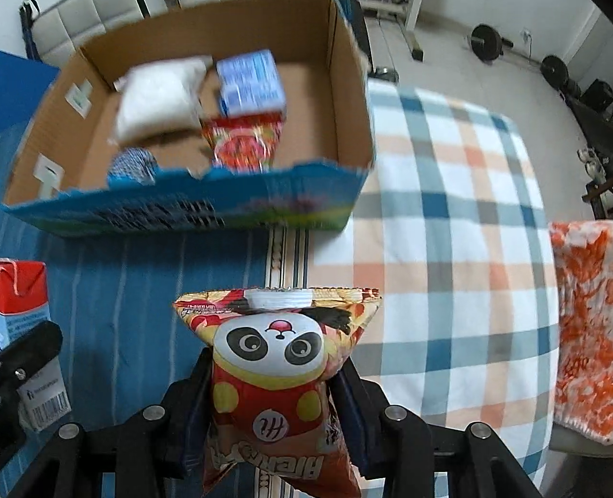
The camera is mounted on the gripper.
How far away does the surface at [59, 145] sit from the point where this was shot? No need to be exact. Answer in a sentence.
I'd say 27 centimeters.
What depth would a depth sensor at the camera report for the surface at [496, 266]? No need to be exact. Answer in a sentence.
I'd say 32 centimeters.
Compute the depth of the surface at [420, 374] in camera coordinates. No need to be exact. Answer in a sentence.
I'd estimate 28 centimeters.
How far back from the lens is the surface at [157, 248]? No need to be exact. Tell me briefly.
Roughly 29 centimeters from the viewpoint.
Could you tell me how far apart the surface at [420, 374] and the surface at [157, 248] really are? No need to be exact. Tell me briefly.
Just about 31 centimeters.
